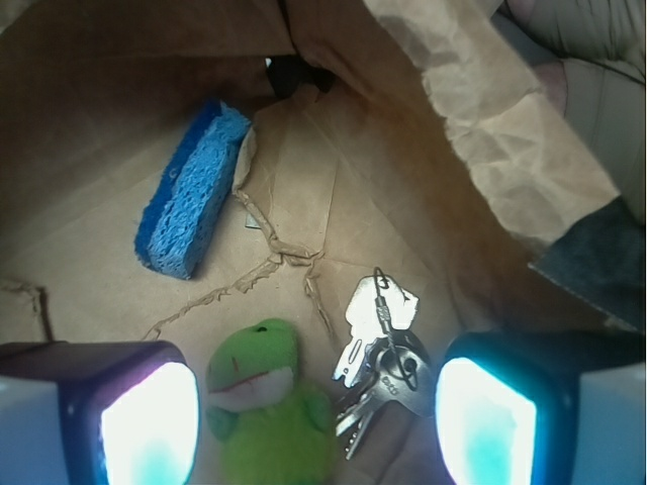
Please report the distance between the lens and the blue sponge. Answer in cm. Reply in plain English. 12.7 centimetres.
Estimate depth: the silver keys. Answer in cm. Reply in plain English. The depth is 14.8 centimetres.
